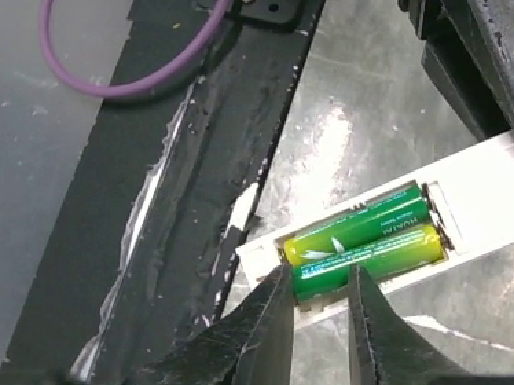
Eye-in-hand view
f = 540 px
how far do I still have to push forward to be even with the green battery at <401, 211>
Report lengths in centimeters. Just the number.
1.3
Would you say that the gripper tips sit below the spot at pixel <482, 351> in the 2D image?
no
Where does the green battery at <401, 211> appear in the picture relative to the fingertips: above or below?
above
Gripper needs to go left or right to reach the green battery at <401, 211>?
right
